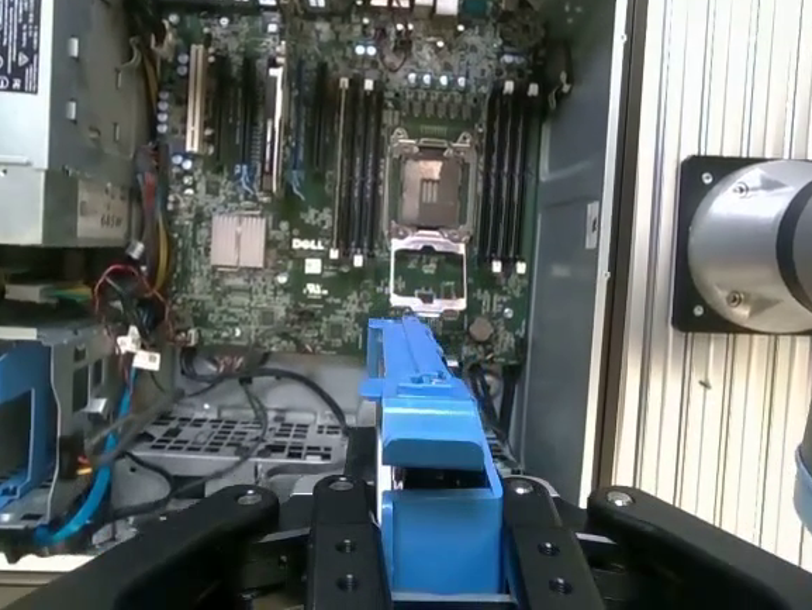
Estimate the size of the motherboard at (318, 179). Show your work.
Actual span: about 30.7 cm
Edges: (171, 175), (532, 187)
Apparent span = sqrt((532 - 171)^2 + (187 - 175)^2) = 361 px
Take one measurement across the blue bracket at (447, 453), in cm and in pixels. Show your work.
Actual span: about 2.1 cm
Edges: (384, 463), (488, 448)
Apparent span = sqrt((488 - 384)^2 + (463 - 448)^2) = 105 px
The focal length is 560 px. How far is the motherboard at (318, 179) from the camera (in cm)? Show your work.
Distance from the camera = focal length * actual span / apparent span = 560 * 30.7 / 361 = 47.6 cm
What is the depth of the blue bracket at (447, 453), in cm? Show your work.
Distance from the camera = focal length * actual span / apparent span = 560 * 2.1 / 105 = 11.2 cm
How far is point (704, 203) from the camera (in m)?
0.502
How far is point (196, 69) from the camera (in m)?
0.455
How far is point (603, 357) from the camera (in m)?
0.337
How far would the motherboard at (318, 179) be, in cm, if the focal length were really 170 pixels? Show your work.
Distance from the camera = focal length * actual span / apparent span = 170 * 30.7 / 361 = 14.5 cm
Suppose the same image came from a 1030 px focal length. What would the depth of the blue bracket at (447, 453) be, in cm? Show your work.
Distance from the camera = focal length * actual span / apparent span = 1030 * 2.1 / 105 = 20.6 cm
